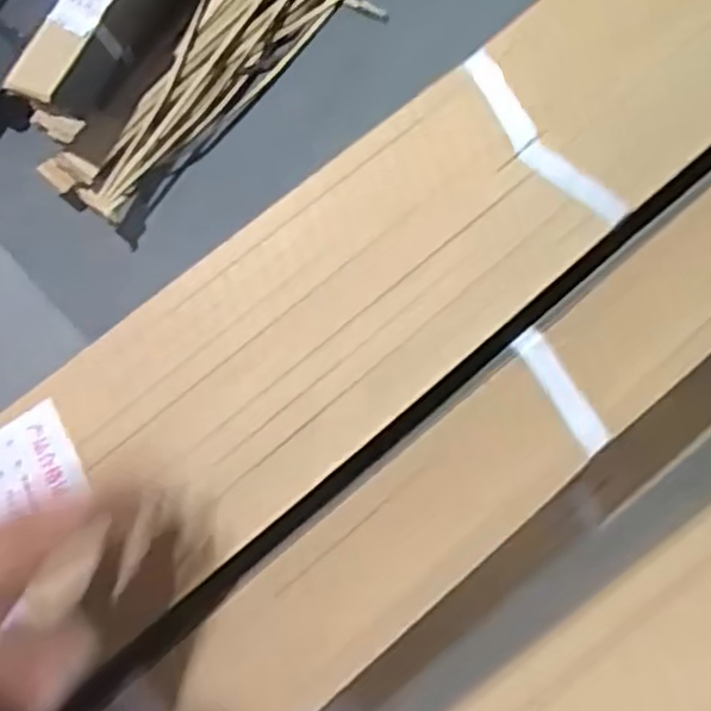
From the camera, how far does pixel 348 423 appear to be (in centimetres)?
53.2

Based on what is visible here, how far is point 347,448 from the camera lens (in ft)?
1.74

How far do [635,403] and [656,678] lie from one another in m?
0.21

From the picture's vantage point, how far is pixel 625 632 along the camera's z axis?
36.9 cm

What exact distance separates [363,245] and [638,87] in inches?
9.70

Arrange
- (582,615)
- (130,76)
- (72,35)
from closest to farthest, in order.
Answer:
(582,615) → (72,35) → (130,76)

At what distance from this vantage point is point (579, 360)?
536mm

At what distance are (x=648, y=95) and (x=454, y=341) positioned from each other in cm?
24.4

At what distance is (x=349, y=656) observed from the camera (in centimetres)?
53.5

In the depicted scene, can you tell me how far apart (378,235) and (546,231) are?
124mm

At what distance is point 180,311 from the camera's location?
1.861 ft

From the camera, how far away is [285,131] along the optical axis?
3.606 ft

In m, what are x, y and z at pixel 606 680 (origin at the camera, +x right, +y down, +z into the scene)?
(0.115, 0.144, 0.372)

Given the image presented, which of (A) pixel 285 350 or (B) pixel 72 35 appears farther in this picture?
(B) pixel 72 35

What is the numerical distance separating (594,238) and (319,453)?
0.805 feet

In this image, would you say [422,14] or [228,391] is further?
[422,14]

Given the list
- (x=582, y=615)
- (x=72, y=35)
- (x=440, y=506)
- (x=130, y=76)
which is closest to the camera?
(x=582, y=615)

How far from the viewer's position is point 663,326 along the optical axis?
0.54 meters

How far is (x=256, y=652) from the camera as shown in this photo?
52.9cm

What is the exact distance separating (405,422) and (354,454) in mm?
40

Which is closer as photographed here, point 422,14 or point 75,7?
point 75,7

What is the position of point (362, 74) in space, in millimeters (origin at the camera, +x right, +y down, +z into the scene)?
(11, -414, 1065)

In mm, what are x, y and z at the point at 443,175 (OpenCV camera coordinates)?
(68, -139, 564)
